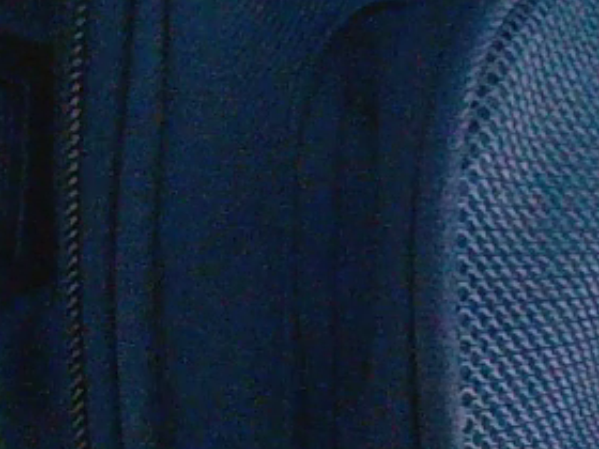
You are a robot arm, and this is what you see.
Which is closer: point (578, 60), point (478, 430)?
Point (478, 430)
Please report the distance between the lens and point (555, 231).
~11.8 centimetres
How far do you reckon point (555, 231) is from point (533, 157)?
~1.1 centimetres
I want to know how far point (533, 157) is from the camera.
~11.6 centimetres
